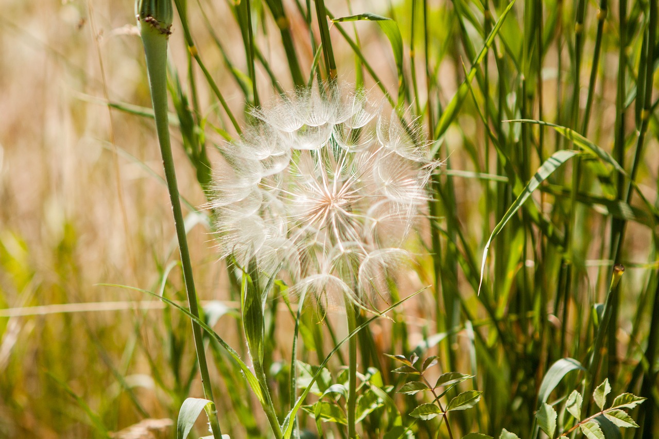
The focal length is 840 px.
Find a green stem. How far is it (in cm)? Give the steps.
Location: (602, 335)
Endpoints: (583, 417), (619, 264)
Apparent span = sqrt((619 - 583)**2 + (417 - 264)**2) = 157 px
Real span ~ 6.1 cm
Distance from the camera = focal length * real span / apparent span = 840 * 6.1 / 157 = 32.6 cm
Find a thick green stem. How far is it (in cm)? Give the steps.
Location: (352, 370)
Endpoints: (350, 303), (352, 438)
Apparent span = sqrt((352 - 350)**2 + (438 - 303)**2) = 135 px
Real span ~ 5.0 cm
Distance from the camera = focal length * real span / apparent span = 840 * 5.0 / 135 = 31.1 cm
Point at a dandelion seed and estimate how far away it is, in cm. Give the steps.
Location: (322, 193)
Endpoints: (219, 241), (427, 143)
Apparent span = sqrt((427 - 219)**2 + (241 - 143)**2) = 230 px
Real span ~ 9.1 cm
Distance from the camera = focal length * real span / apparent span = 840 * 9.1 / 230 = 33.2 cm
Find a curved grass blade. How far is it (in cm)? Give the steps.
Location: (209, 332)
Endpoints: (98, 283), (263, 399)
Apparent span = sqrt((263 - 98)**2 + (399 - 283)**2) = 202 px
Real span ~ 7.1 cm
Distance from the camera = focal length * real span / apparent span = 840 * 7.1 / 202 = 29.5 cm
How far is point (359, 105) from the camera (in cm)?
33.3
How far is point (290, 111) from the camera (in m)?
0.33
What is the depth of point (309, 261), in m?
0.34
